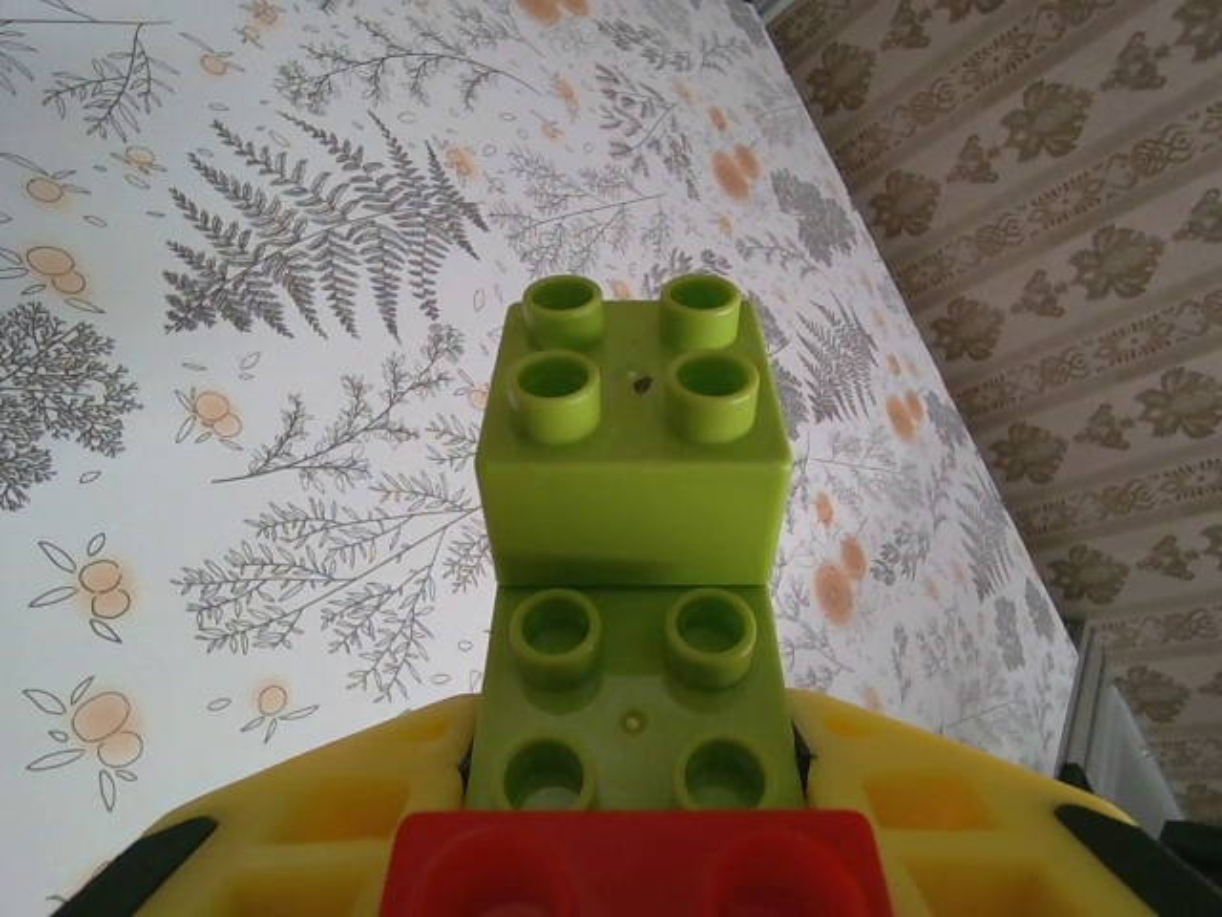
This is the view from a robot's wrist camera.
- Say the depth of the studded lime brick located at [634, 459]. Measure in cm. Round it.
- Approximately 7 cm.
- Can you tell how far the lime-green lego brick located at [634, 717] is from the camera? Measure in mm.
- Estimated at 75 mm.
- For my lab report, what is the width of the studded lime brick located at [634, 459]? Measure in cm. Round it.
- Approximately 3 cm.
